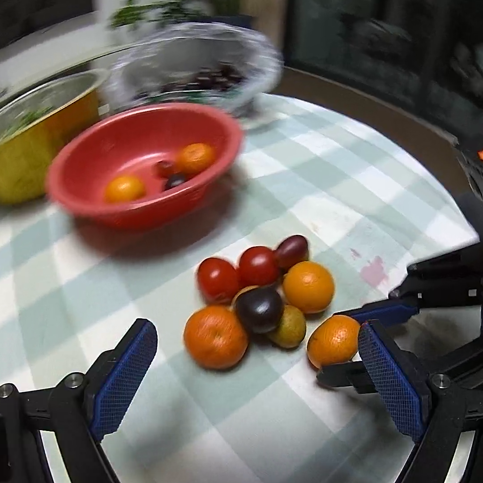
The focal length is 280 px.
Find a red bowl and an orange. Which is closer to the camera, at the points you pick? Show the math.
Red bowl: at (126, 143), depth ≈ 28.9 cm
Orange: at (214, 335), depth ≈ 14.9 cm
Compare the depths: 14.9 < 28.9
Answer: orange
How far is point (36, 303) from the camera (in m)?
0.177
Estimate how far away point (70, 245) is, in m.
0.219
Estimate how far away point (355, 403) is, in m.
0.150
